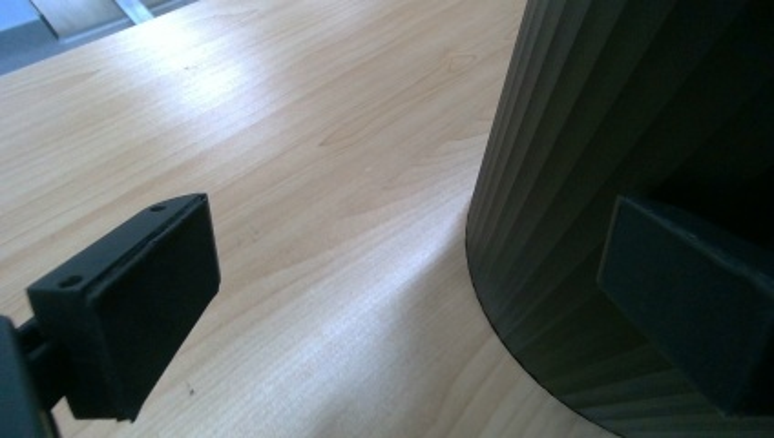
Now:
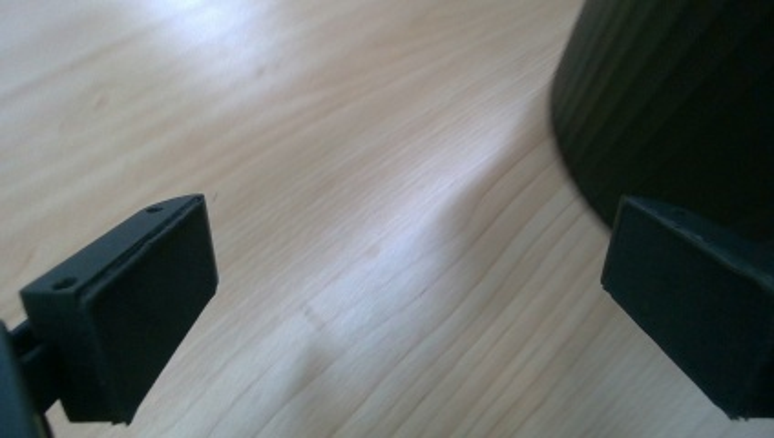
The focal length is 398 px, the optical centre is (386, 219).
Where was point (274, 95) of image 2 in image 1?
[251, 271]
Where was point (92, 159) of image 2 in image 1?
hidden
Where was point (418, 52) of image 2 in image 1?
[389, 219]
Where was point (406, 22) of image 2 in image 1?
[377, 186]
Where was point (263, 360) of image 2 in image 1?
out of view
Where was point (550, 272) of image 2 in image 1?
out of view
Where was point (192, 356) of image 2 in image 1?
out of view
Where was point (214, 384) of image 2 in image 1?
out of view
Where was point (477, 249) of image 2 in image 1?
out of view
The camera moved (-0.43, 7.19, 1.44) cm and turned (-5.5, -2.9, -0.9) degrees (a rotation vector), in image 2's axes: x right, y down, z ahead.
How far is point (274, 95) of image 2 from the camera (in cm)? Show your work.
Same point in image 1: (251, 271)
Lens distortion: small
With the camera's turn undone = (251, 271) rotated by (5.5, 2.9, 0.9) degrees = (274, 230)
Parallax in y = 230 − 95 = 135 px
Pixels from centre = 230 − 219 = 11 px
Depth = (focal length × move down − pixels from centre × move ahead) ÷ parallax = (398 × 7.19 − 11 × 1.44) ÷ 135 = (2861.62 − 15.84) ÷ 135 = 2845.78 ÷ 135 = 21.1 cm
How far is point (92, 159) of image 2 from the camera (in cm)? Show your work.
Same point in image 1: hidden, so can't triangulate
Estimated depth ≈ 19.1 cm
